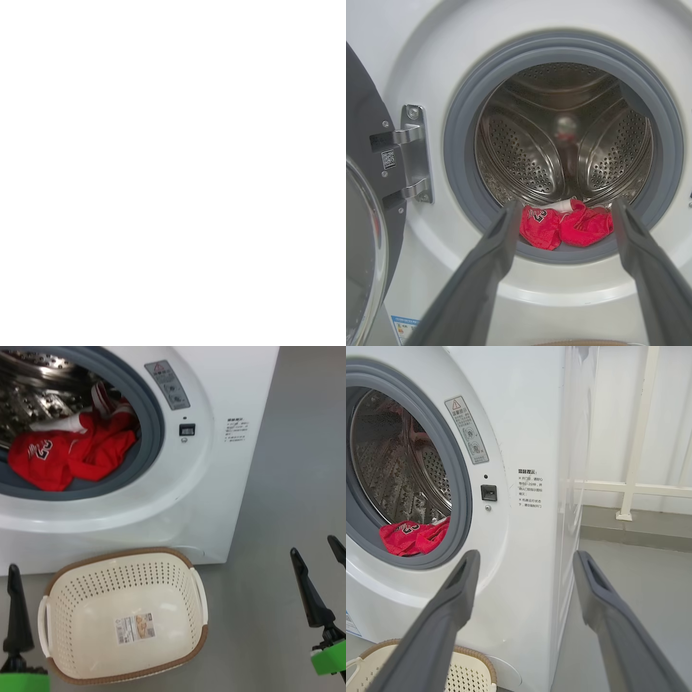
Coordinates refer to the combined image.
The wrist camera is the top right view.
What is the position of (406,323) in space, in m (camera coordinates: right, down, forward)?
(-0.218, 0.295, 0.484)

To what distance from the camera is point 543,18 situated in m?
0.272

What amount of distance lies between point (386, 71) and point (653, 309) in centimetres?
35.4

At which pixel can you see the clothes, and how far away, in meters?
(565, 226), 0.412 meters

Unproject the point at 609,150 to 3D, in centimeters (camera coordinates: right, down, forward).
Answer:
(26.1, -6.5, 65.4)

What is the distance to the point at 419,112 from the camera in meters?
0.337

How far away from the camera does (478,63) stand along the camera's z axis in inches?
12.08

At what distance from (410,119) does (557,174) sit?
0.462 metres

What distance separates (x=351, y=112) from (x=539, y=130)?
1.596 feet

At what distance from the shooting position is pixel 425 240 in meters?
0.401

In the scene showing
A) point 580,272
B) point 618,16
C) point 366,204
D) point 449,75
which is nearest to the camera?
point 366,204

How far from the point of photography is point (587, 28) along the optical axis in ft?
0.868

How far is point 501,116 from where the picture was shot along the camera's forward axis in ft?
2.296

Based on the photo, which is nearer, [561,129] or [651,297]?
[651,297]

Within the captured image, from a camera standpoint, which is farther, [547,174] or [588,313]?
[547,174]

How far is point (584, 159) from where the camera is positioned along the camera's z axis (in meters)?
0.672

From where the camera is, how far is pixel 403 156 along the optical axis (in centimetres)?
33.3

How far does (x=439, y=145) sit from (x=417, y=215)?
0.406 feet
